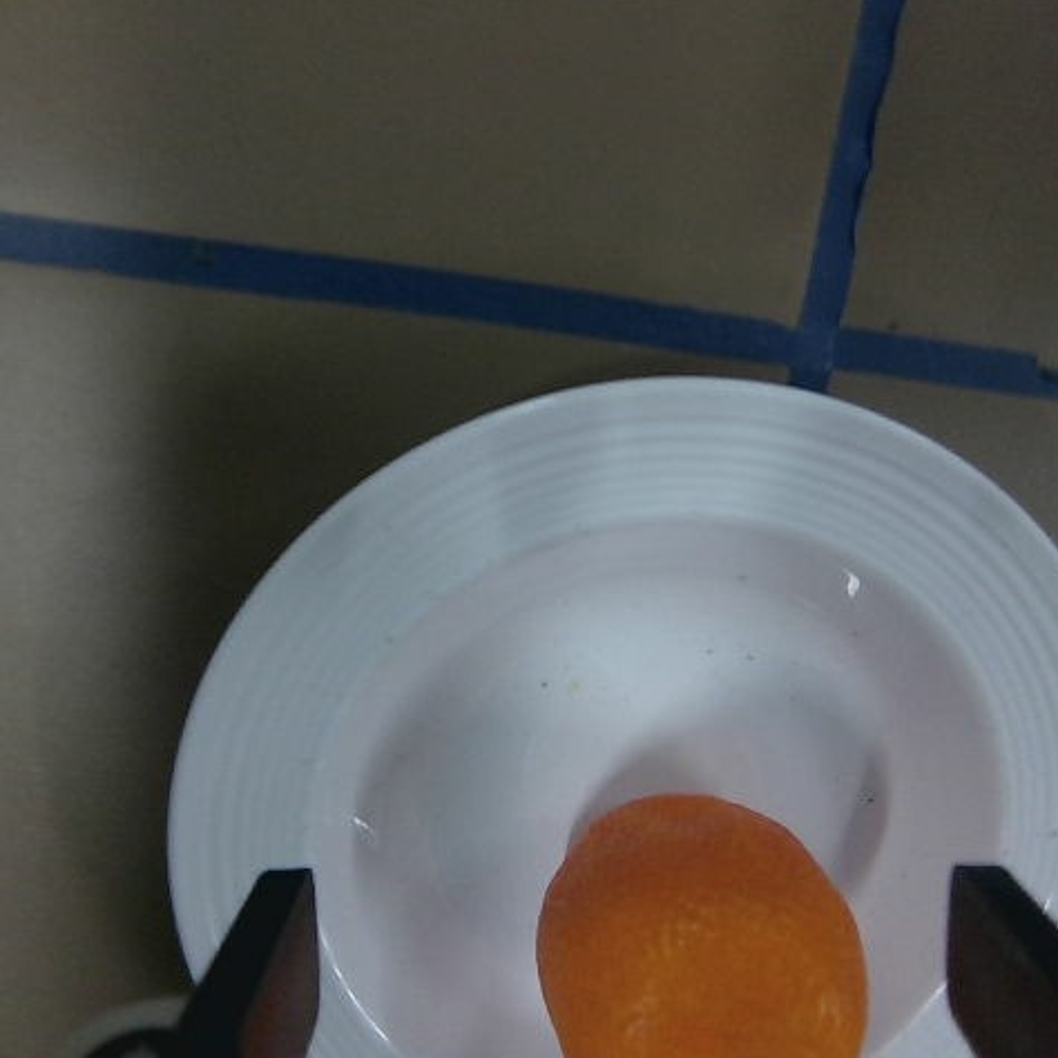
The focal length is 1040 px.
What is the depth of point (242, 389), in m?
0.233
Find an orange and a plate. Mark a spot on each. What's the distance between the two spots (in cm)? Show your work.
Orange: pixel (697, 936), depth ≈ 20.9 cm
Plate: pixel (617, 590), depth ≈ 23.6 cm
Offset in the image plane ≈ 7.0 cm
Depth offset = 23.6 - 20.9 = 2.7 cm
Total distance = √(offset in the image plane² + depth offset²) = √(7.0² + 2.7²) = 7.5 cm
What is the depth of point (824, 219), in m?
0.233
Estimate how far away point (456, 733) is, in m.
0.249
